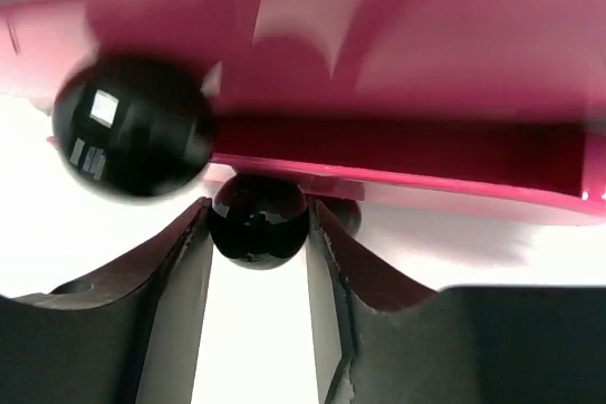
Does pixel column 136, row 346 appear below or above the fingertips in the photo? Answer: Below.
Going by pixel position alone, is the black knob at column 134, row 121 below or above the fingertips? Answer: Above.
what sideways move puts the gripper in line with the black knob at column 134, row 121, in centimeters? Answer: Left: 2.2 centimeters.
